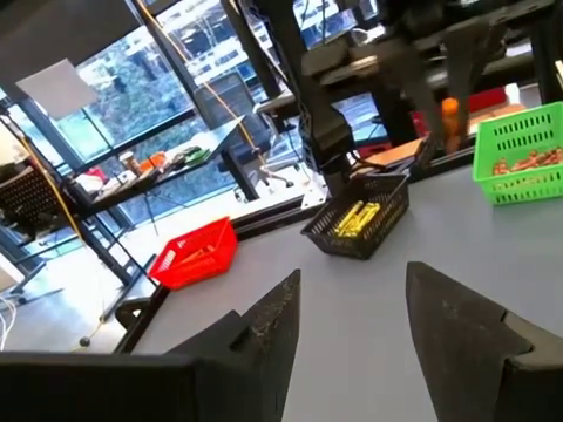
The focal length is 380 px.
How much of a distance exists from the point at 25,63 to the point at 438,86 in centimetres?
389.6

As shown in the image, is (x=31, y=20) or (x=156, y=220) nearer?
(x=31, y=20)

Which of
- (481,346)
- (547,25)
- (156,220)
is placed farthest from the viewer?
(156,220)

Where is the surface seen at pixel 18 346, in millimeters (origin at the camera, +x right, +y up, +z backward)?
(-2119, -1096, -3223)

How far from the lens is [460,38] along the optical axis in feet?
0.814

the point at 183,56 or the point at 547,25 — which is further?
the point at 183,56

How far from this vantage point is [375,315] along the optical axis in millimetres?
433

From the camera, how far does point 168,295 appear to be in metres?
0.735

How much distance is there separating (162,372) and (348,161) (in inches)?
25.80

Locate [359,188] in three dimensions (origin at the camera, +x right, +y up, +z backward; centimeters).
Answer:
(13.5, 3.9, -64.7)

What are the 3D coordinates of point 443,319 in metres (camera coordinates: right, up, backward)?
(0.033, -0.022, -0.074)

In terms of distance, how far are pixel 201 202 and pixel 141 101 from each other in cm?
103.8

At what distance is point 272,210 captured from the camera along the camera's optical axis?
0.786m

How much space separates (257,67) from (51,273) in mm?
3722

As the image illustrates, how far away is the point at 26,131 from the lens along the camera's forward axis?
3.501m

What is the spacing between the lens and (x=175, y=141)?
3538mm

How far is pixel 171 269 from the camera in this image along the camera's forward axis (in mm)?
707

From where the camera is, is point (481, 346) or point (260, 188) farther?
point (260, 188)

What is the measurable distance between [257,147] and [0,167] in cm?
153.5

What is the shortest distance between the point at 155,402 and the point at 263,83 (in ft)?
3.809

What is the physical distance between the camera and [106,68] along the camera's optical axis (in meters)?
3.305

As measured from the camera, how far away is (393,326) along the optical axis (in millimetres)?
407

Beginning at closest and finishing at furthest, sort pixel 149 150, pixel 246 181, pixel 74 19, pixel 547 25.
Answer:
pixel 547 25
pixel 246 181
pixel 74 19
pixel 149 150
